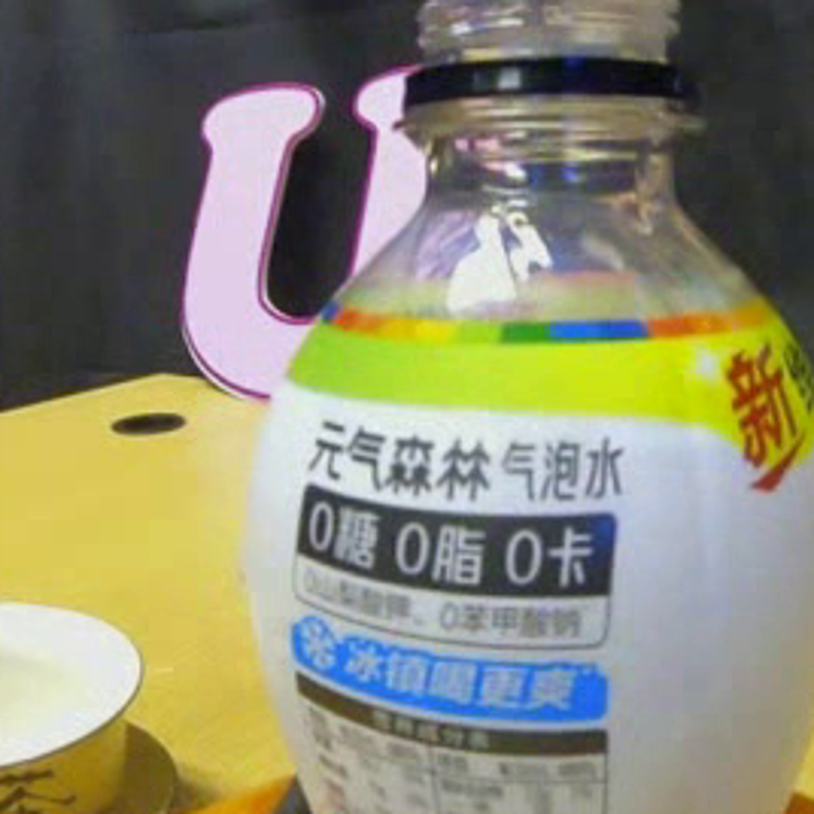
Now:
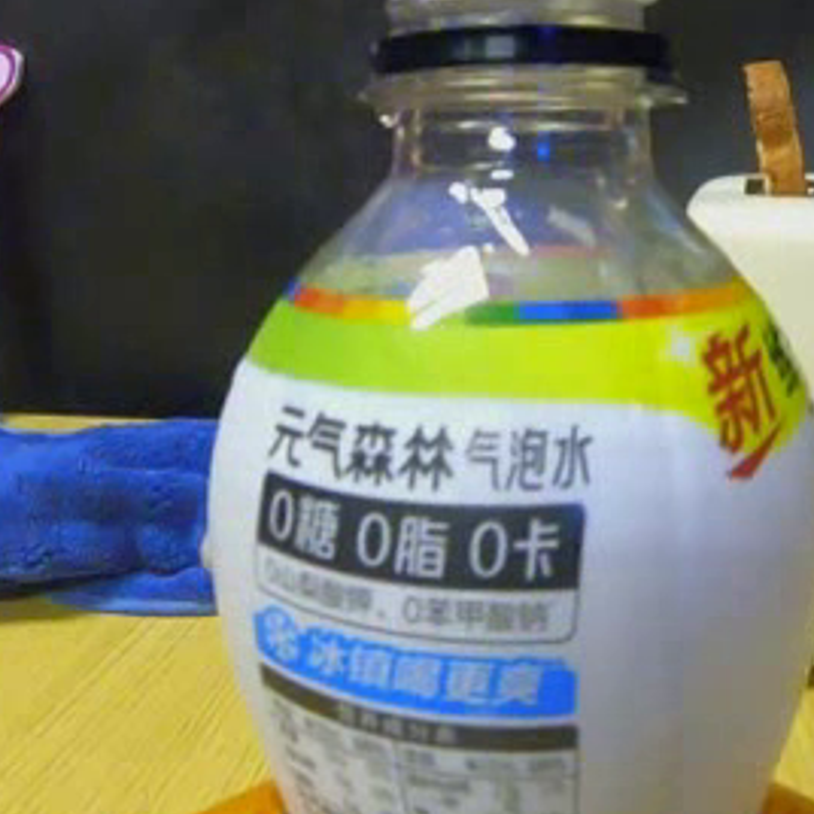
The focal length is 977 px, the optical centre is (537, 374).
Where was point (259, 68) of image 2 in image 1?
[731, 110]
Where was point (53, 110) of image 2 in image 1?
hidden
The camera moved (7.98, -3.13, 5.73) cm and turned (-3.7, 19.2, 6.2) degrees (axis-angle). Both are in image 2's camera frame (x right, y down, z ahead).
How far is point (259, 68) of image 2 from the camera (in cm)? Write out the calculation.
In image 1: (731, 110)
Lens distortion: too large to triangulate
Depth by eye: about 66.0 cm
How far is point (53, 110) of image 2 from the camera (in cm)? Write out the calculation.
In image 1: hidden, so can't triangulate
Depth by eye: about 68.5 cm
